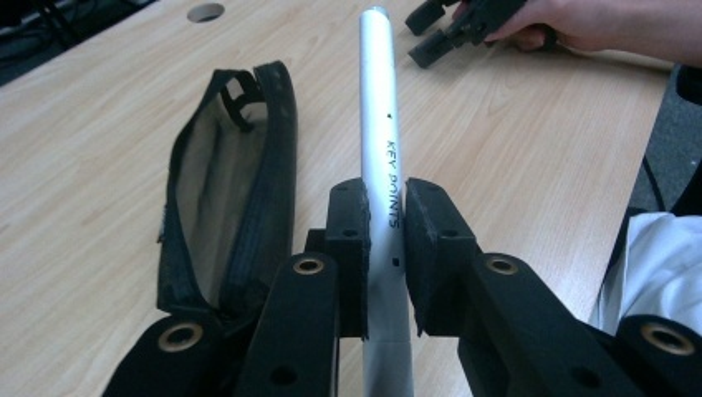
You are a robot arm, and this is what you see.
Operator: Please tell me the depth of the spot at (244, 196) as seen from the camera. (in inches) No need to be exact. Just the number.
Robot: 12
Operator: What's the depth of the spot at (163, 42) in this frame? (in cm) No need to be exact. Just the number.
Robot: 44
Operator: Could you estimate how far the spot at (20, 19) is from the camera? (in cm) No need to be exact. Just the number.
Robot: 170
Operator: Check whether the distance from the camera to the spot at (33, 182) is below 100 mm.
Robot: nope
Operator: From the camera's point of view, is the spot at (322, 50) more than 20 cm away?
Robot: yep
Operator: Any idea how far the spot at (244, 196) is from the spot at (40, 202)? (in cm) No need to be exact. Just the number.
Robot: 18
